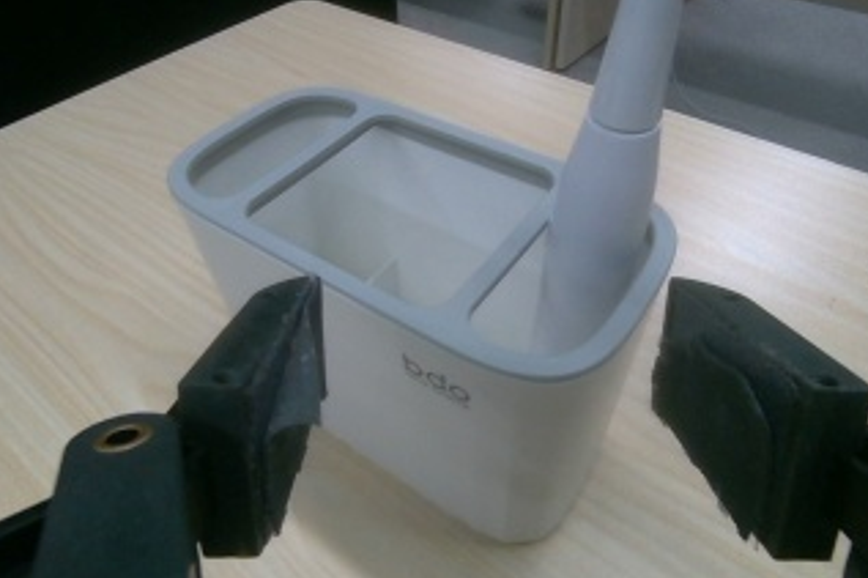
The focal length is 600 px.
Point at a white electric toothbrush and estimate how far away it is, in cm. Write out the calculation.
Pixel: (598, 228)
Edge pixels: (577, 140), (654, 158)
Span in the image = √((654 − 577)² + (158 − 140)²) = 79 px
Actual span ≈ 1.8 cm
Depth = focal length × actual span / span in the image = 600 × 1.8 / 79 = 13.7 cm
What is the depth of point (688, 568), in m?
0.209
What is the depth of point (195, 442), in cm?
6.8
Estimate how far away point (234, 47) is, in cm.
49.6
